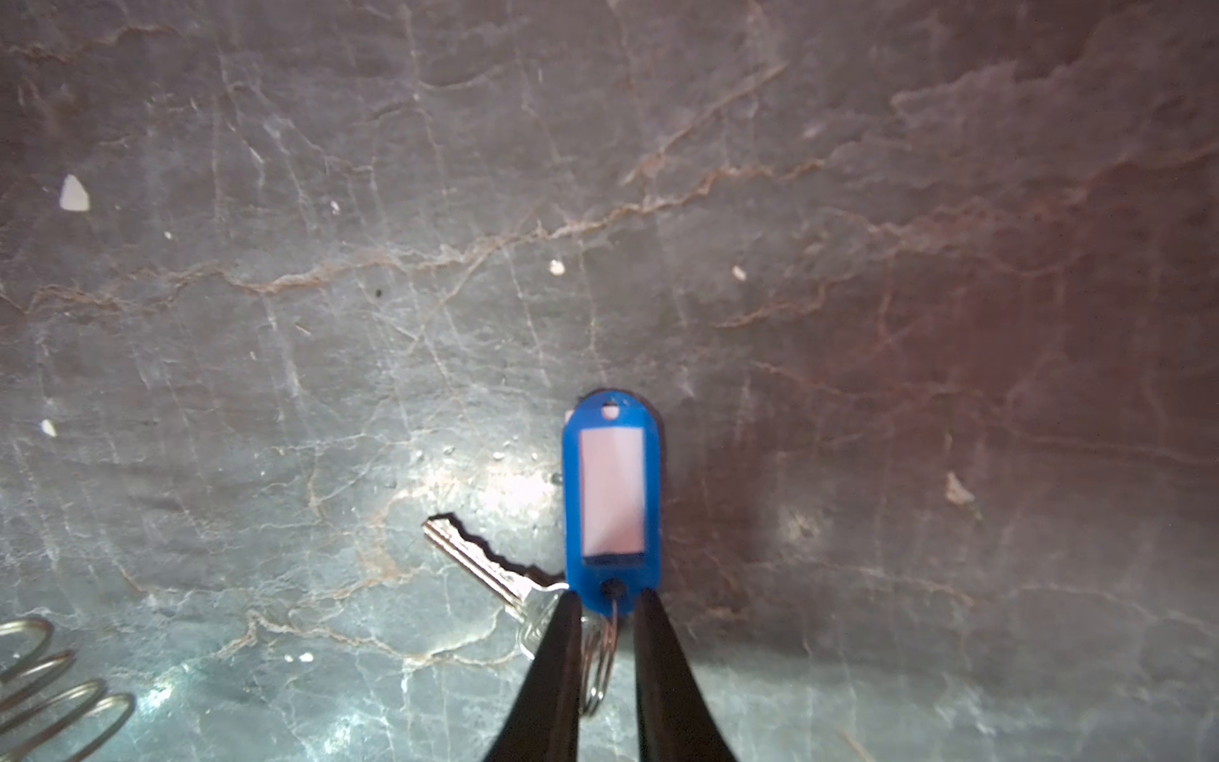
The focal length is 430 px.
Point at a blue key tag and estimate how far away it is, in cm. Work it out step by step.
Location: (611, 435)
Edges: (565, 504), (659, 504)
Apparent size = 659 - 565 = 94 px
True size ~ 2.1 cm
Distance from the camera = focal length * true size / apparent size = 430 * 2.1 / 94 = 9.6 cm
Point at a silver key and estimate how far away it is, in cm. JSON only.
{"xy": [531, 599], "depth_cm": 10.8}
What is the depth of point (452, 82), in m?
0.090
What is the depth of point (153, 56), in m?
0.098
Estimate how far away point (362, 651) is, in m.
0.119
